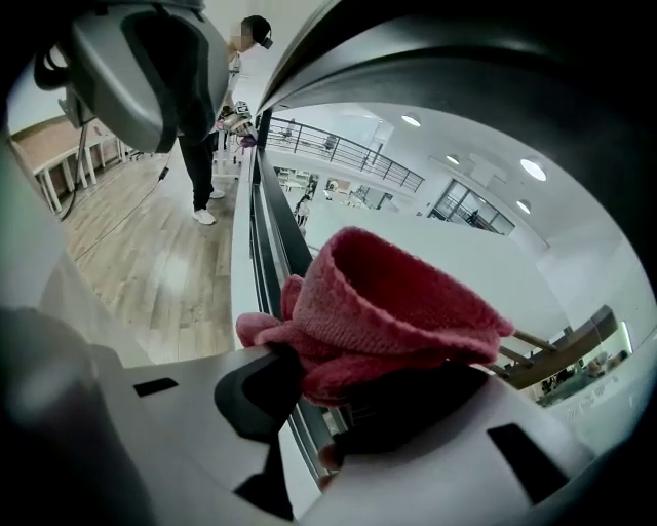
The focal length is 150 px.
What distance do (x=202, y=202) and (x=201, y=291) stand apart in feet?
3.320

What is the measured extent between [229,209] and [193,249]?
2.302ft

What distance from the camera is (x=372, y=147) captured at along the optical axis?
5.468 metres

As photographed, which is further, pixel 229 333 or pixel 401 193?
pixel 401 193

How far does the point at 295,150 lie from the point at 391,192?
456.6 centimetres

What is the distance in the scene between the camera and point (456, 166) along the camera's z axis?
5.013 m

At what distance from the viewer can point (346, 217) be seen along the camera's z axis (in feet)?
8.777

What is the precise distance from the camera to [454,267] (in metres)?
1.192

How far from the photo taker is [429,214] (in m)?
6.932

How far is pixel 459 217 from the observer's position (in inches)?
223.36

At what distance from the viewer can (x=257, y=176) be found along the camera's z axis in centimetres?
69.2

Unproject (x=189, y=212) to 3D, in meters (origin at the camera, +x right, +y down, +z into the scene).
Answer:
(-1.507, -0.517, 1.351)

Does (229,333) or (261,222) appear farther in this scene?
(229,333)

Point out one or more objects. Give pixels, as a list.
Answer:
- cloth (390,299)

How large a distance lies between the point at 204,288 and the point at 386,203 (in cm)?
941.3

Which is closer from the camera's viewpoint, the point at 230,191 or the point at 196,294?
the point at 196,294

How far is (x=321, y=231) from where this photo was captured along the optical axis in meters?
3.468

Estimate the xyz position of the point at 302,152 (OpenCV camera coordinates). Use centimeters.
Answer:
(-77.2, -354.6, 455.7)
